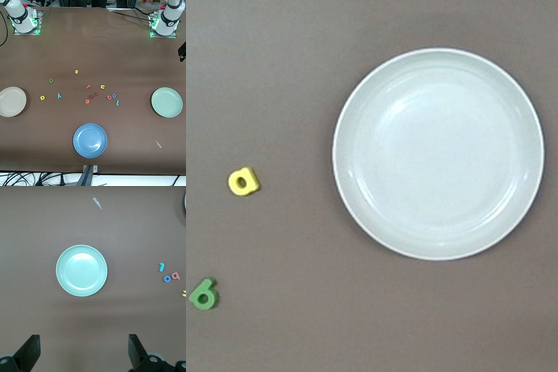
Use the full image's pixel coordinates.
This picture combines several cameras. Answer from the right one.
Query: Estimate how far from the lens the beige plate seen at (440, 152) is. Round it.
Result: 0.56m, roughly.
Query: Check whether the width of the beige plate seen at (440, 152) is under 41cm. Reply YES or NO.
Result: YES
